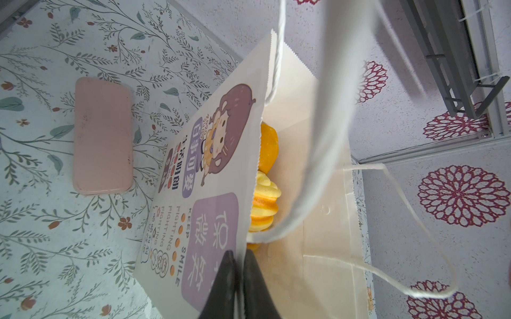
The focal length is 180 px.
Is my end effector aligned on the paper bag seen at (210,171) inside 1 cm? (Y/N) N.
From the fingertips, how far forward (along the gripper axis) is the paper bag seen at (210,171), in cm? About 6.4 cm, forward only.
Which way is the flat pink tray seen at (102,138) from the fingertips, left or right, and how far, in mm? Maybe 198 mm left.
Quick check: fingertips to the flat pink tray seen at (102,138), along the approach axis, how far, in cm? 18.6 cm.
